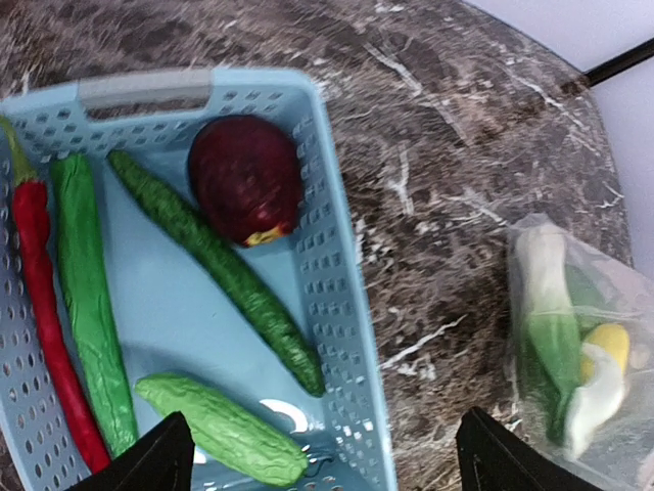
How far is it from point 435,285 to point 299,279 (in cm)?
13.7

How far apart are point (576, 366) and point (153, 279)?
1.097ft

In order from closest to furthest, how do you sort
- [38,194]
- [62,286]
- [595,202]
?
[38,194]
[62,286]
[595,202]

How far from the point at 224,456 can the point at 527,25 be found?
78.1 centimetres

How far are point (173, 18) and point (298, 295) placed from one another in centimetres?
27.4

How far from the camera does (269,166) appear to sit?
7.67 inches

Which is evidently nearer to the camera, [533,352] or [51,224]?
[51,224]

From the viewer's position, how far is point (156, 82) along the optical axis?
16.6 cm

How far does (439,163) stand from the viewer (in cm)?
34.0

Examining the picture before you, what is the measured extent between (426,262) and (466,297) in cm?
6.1

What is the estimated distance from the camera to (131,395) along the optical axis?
7.78 inches

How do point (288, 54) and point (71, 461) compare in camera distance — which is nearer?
point (71, 461)

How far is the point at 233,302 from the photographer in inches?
8.88

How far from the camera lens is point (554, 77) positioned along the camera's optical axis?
19.69 inches

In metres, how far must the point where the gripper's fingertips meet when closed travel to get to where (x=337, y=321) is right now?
0.12

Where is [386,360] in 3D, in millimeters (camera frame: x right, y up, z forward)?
(58, -97, 285)

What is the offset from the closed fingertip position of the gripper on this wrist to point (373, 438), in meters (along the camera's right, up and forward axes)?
(0.031, -0.062, 0.098)

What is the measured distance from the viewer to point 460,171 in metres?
0.35

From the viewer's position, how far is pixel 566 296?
29.1 centimetres

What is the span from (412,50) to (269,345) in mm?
352

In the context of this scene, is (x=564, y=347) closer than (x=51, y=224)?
No

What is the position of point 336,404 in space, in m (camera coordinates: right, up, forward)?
(0.013, -0.112, 0.231)

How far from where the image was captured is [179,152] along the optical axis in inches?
9.55

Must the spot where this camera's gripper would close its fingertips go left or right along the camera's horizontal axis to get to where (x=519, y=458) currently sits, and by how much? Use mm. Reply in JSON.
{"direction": "right", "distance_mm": 43}

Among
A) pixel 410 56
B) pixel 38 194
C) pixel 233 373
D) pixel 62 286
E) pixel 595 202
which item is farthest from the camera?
pixel 595 202

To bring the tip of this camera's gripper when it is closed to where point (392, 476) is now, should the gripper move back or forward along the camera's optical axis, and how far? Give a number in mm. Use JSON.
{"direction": "forward", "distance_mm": 88}

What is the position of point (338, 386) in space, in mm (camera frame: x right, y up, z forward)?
(14, -95, 227)
